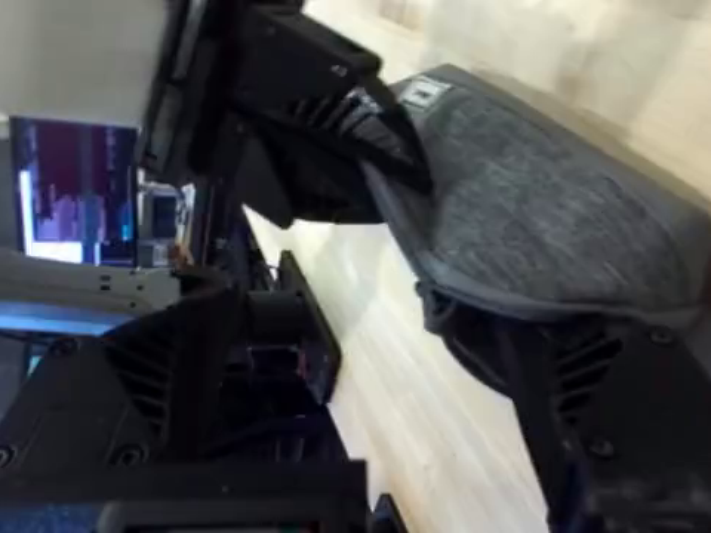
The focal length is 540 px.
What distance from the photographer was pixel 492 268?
7.29 inches

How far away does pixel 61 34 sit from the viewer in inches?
7.88

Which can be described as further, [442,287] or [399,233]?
[399,233]

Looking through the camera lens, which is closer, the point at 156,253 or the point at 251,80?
the point at 251,80

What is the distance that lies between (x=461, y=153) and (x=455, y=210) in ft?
0.125

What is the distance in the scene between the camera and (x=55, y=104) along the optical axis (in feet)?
0.700

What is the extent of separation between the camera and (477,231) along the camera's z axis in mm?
202

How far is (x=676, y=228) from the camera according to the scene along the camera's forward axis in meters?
0.183

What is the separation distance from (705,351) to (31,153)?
1.907 m

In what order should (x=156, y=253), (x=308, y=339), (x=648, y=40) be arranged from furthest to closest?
(x=156, y=253), (x=308, y=339), (x=648, y=40)

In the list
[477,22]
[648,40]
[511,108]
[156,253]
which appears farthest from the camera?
[156,253]

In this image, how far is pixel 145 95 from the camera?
0.766 ft

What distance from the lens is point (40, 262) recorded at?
0.447 m

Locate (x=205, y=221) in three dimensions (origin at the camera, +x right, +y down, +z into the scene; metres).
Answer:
(-0.436, -0.131, 1.572)

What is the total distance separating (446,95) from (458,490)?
9.52 inches

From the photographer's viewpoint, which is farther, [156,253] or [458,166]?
[156,253]

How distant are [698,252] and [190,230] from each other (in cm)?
169.1

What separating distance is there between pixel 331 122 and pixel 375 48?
24.8cm

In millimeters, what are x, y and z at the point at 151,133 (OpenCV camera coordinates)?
(-93, -60, 246)

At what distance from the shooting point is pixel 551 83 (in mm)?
272

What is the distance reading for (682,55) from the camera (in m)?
0.210

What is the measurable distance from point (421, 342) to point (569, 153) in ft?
0.654

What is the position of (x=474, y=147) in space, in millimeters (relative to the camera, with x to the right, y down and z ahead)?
(53, -53, 241)
